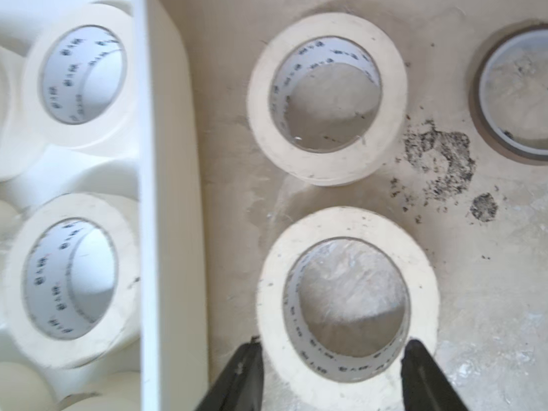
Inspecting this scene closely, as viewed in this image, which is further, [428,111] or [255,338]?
[255,338]

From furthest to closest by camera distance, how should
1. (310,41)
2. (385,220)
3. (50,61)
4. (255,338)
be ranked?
(50,61), (255,338), (310,41), (385,220)

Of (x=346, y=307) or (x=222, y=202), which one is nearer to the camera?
(x=346, y=307)

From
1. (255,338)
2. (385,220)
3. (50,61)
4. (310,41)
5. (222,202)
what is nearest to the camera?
(385,220)

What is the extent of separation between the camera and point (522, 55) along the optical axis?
8.37 inches

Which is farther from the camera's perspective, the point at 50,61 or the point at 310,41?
the point at 50,61

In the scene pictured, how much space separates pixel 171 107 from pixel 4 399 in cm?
23.8

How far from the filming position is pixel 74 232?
31.1 cm

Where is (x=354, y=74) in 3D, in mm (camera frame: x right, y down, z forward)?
(65, -99, 256)

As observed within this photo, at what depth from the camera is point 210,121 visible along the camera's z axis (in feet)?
0.97

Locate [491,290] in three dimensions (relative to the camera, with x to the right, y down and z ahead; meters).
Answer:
(0.148, 0.054, 0.214)

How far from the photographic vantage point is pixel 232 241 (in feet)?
0.92

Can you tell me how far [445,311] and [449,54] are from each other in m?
0.18

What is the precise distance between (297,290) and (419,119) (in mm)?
150

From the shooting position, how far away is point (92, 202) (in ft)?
0.91

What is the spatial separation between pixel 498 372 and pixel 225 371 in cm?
21.1

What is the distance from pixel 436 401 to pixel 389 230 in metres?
0.14

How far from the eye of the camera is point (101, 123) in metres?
0.28

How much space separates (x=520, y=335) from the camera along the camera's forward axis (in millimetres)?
206

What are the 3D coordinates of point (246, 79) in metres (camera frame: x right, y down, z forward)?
(-0.022, -0.102, 0.287)

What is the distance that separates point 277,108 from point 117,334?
7.29 inches

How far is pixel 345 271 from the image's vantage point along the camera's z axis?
0.25m

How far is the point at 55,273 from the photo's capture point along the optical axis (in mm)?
314
